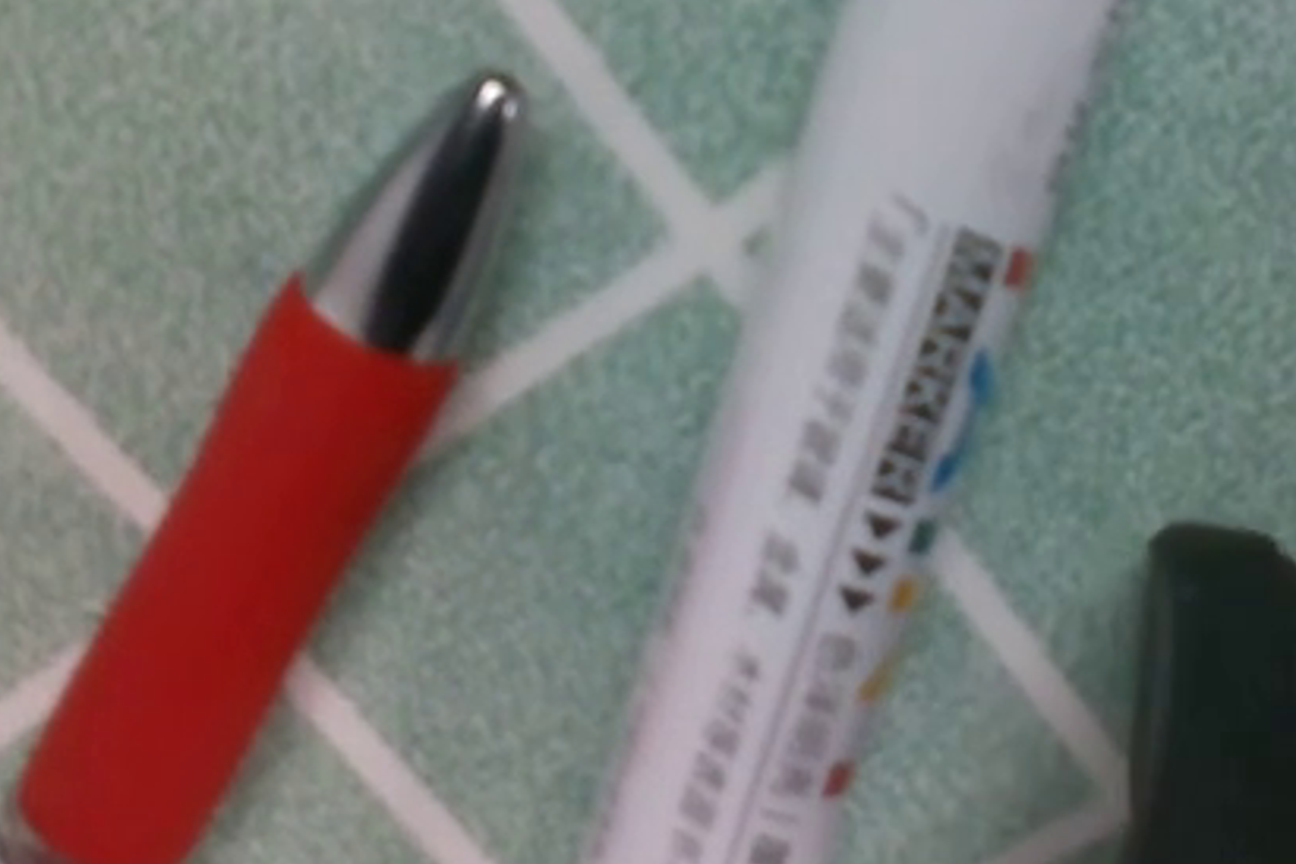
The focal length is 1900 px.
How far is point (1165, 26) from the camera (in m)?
0.107
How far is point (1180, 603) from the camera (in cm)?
10.0
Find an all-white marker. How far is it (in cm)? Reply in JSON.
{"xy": [947, 256], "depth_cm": 10.4}
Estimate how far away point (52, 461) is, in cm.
11.5
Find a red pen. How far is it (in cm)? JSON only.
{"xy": [241, 572], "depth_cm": 11.0}
